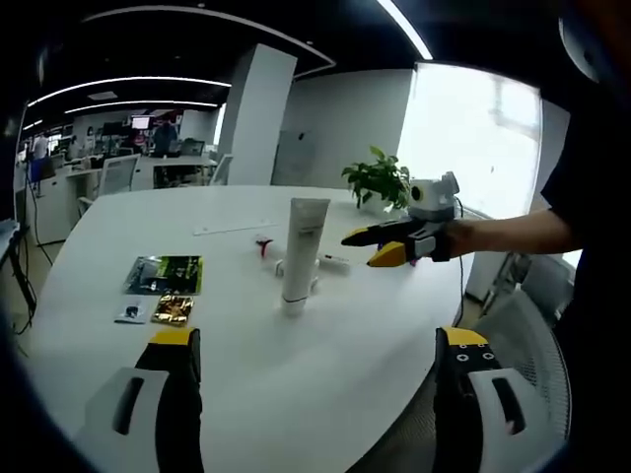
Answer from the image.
camera to the surface at (321, 57) distance pls 2.4 m
Would you say the surface at (475, 340) or the surface at (447, 101) is farther from the camera? The surface at (447, 101)
How far away from the viewer does the surface at (277, 88) sit? 2.5 m
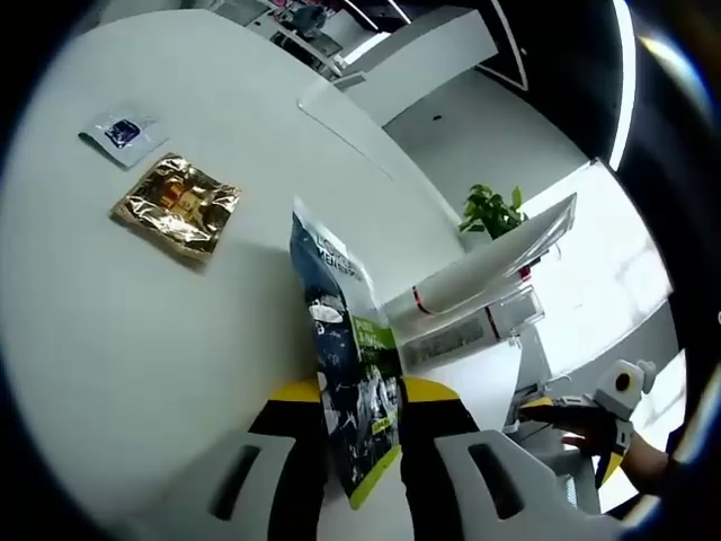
camera to the surface at (232, 293) distance pls 0.1 m
Would you say the surface at (373, 468) or the surface at (224, 231) is farther from the camera? The surface at (224, 231)
How far away from the viewer does the surface at (292, 116) sit? 0.3 m
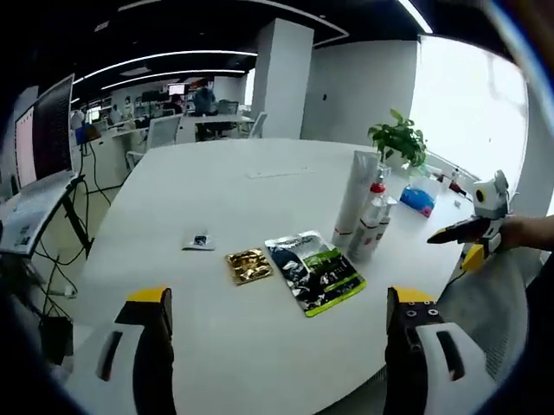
camera to the surface at (410, 159) distance pls 0.9 m
Would you say the surface at (305, 325) or the surface at (273, 151) is farther from the camera? The surface at (273, 151)
How far away from the viewer does the surface at (310, 144) sit? 1.1 m
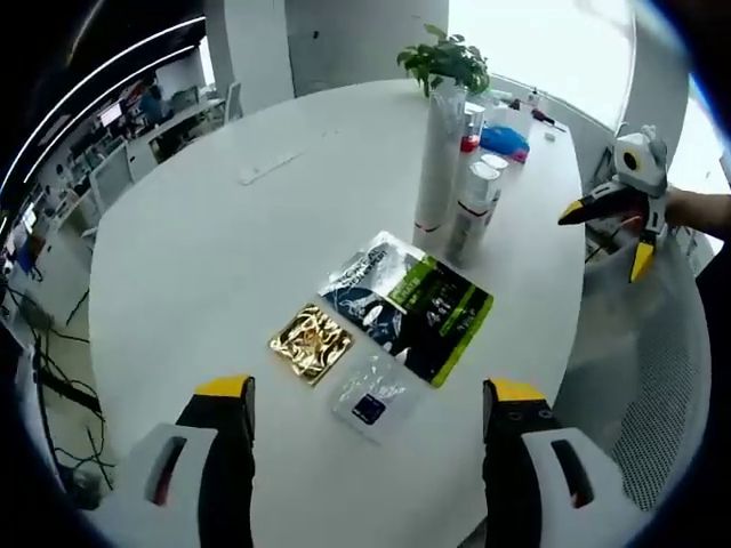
camera to the surface at (206, 248) distance pls 0.3 m
Would you say the surface at (320, 169) or the surface at (282, 400) is farther from the camera? The surface at (320, 169)
How far away from the viewer does the surface at (252, 347) sit? 0.2 m
